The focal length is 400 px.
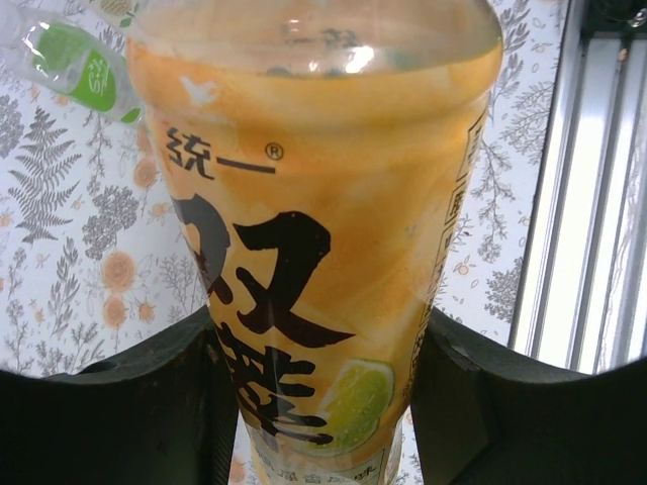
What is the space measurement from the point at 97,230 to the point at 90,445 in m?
0.427

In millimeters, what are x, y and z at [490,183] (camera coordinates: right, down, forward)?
(144, -50, 332)

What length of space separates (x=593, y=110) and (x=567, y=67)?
0.042m

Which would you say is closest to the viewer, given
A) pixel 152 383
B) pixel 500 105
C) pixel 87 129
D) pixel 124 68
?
pixel 152 383

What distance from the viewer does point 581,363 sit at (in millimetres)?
306

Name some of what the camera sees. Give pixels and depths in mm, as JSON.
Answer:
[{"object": "amber bottle", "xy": [314, 254], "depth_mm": 58}]

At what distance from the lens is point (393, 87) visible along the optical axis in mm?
48

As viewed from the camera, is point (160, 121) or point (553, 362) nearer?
point (160, 121)

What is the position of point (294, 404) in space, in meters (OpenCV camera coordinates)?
(-0.005, 0.035, 0.085)

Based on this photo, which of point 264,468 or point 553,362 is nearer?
point 264,468

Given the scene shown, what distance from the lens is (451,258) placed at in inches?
13.19

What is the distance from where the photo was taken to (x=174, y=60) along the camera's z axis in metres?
0.051

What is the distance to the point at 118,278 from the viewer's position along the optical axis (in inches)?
16.18

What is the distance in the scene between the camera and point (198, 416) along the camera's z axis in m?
0.088

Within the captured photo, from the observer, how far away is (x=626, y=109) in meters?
0.312

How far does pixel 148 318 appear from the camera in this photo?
399 mm

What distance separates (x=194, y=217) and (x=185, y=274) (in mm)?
352

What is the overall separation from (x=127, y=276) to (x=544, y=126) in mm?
415
